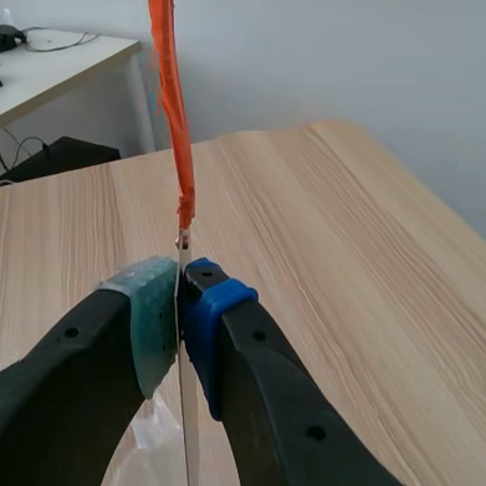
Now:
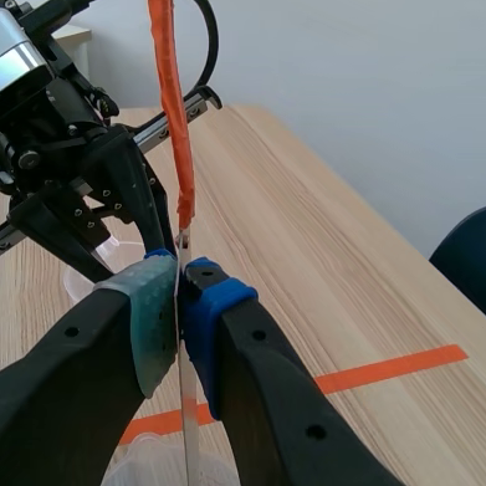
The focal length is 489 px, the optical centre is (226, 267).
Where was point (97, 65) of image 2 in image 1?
[152, 77]
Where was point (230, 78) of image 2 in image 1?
[300, 78]
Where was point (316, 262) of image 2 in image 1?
[441, 369]
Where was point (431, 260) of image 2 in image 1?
out of view
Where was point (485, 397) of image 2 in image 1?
out of view
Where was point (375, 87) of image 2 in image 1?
out of view
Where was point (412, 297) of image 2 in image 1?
out of view
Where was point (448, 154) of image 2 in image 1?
out of view
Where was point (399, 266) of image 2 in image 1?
out of view
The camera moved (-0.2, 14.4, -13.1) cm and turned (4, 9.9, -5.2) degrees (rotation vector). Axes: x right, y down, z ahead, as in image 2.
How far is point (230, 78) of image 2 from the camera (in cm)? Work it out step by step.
Same point in image 1: (300, 78)
Lens distortion: small
Without the rotation = (300, 78) rotated by (-4, -9.9, 5.2) degrees = (229, 122)
Disparity in y = 122 − 78 = 44 px
Pixels from centre = 122 − 267 = -145 px
Depth = (focal length × move down − pixels from centre × move ahead) / disparity = (489 × 14.4 − (-145) × (-13.1)) / 44 = (7041.6 − 1899.5) / 44 = 5142.1 / 44 = 116.9 cm
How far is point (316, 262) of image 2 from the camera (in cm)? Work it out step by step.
Same point in image 1: (441, 369)
Lens distortion: small
Without the rotation = (441, 369) rotated by (-4, -9.9, 5.2) degrees = (338, 413)
Disparity in y = 413 − 262 = 151 px
Pixels from centre = 413 − 267 = 146 px
Depth = (focal length × move down − pixels from centre × move ahead) / disparity = (489 × 14.4 − 146 × (-13.1)) / 151 = (7041.6 − (-1912.6)) / 151 = 8954.2 / 151 = 59.3 cm
